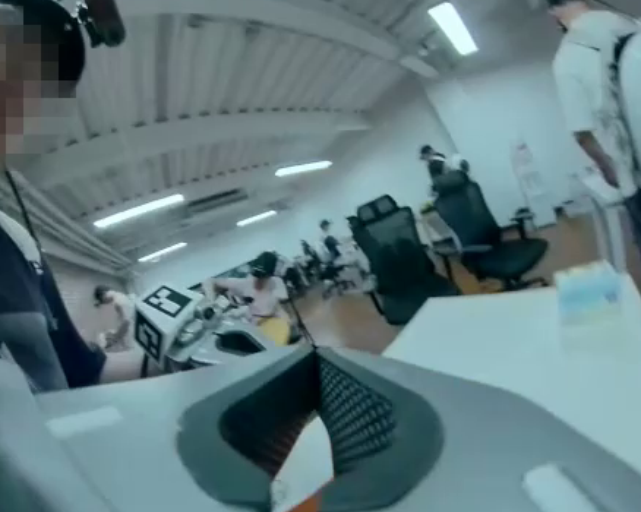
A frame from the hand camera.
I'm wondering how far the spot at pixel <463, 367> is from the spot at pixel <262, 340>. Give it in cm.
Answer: About 42.1 cm, straight-line.
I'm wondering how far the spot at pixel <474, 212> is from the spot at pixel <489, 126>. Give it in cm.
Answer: About 219.6 cm, straight-line.
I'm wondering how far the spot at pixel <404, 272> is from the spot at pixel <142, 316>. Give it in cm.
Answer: About 167.7 cm, straight-line.
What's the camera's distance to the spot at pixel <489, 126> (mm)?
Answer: 2491 mm, roughly.
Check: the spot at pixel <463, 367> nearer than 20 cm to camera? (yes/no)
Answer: no
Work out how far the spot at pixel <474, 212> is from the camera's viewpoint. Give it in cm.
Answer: Approximately 157.9 cm.
